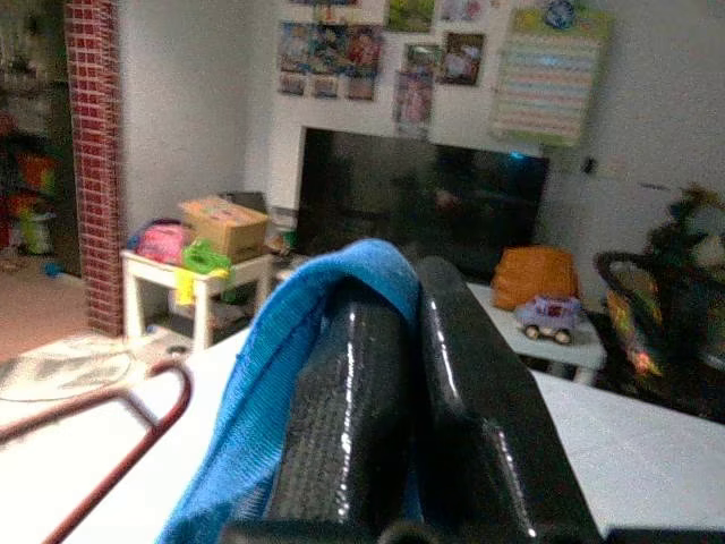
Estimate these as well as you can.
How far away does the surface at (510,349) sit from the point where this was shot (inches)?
2.7 in
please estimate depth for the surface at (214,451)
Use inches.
2.9 in
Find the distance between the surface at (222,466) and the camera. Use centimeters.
7.3 cm
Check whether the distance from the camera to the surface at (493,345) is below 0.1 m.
yes
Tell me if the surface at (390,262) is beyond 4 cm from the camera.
yes
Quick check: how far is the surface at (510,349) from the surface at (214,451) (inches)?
1.9 in
